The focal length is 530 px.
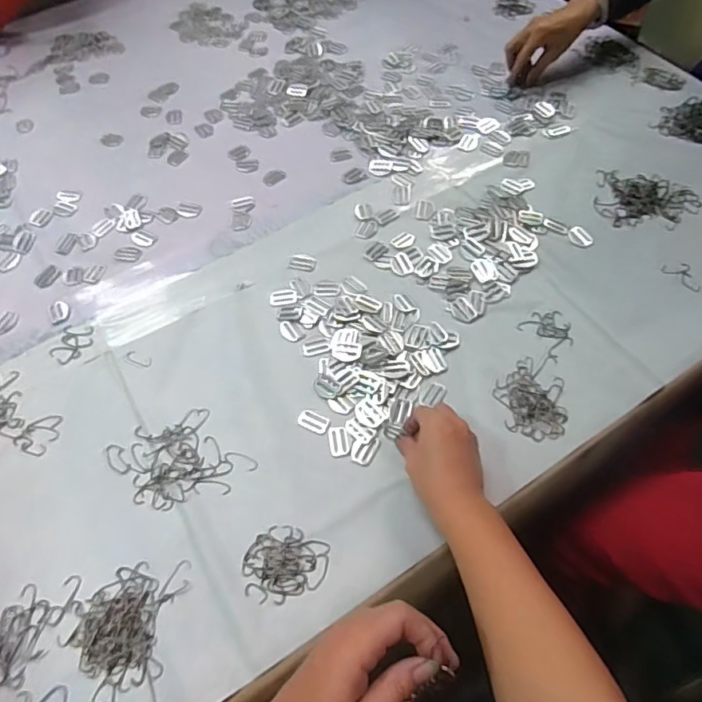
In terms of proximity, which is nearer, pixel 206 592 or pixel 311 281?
pixel 206 592

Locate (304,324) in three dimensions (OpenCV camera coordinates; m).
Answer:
(-0.053, -0.030, 0.632)

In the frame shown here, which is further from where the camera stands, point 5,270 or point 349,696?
point 5,270

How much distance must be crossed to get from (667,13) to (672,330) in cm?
153.2

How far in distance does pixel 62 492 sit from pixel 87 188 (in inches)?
18.69

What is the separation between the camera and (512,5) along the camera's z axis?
0.989 metres

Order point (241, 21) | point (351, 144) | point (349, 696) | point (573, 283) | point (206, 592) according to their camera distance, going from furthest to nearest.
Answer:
point (241, 21) → point (351, 144) → point (573, 283) → point (206, 592) → point (349, 696)

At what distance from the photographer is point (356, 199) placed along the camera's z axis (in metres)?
0.743

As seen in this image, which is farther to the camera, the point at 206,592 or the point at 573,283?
the point at 573,283

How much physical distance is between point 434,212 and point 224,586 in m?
0.519

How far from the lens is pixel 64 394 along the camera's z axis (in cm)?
60.7

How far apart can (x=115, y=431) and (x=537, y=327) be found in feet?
1.590

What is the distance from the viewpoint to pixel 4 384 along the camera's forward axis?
62.2 cm

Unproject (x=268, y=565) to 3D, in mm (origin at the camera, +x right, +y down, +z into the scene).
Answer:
(-75, 201, 486)

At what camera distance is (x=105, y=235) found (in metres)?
0.742

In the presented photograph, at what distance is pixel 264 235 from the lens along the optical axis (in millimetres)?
715

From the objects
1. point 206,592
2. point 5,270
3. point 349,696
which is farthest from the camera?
point 5,270

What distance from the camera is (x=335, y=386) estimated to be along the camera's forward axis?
58.2cm

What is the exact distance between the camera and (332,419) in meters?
0.562

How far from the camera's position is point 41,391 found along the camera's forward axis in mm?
610

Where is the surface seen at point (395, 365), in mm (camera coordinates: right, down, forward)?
(51, 17, 584)

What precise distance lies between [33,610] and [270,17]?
104.0cm

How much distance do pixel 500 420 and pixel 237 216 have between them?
0.452m
